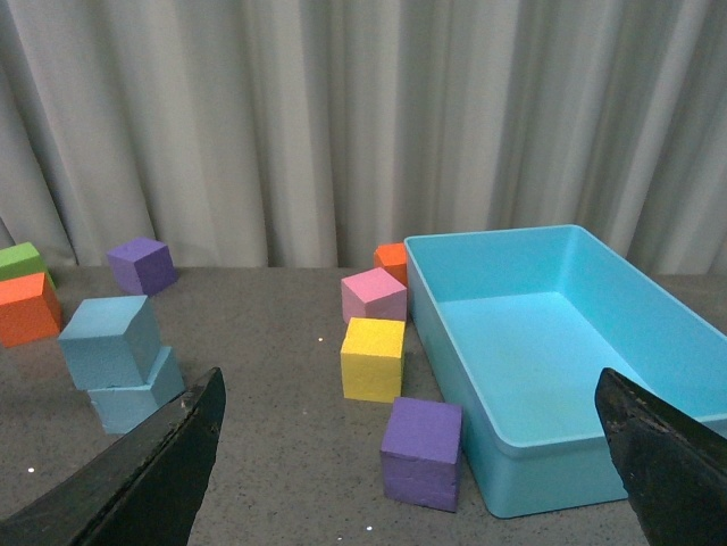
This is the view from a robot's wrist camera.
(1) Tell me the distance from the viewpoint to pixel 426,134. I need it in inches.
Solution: 26.0 inches
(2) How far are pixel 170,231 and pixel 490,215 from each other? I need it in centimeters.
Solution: 49.4 centimeters
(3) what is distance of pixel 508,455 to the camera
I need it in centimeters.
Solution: 30.3 centimeters
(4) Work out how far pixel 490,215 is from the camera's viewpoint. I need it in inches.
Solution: 26.2 inches
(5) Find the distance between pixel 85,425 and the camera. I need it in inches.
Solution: 17.5 inches
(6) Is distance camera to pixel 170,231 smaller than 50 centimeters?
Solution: No
